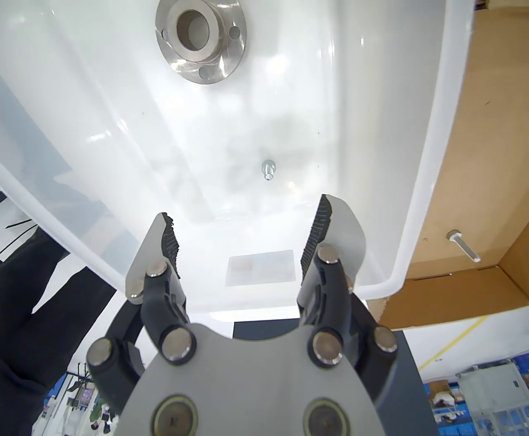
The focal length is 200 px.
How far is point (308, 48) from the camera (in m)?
0.123
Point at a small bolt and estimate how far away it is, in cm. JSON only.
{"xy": [267, 170], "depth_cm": 17.7}
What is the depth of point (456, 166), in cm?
16.8
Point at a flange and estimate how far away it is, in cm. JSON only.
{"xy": [201, 40], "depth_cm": 11.4}
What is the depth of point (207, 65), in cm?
12.7
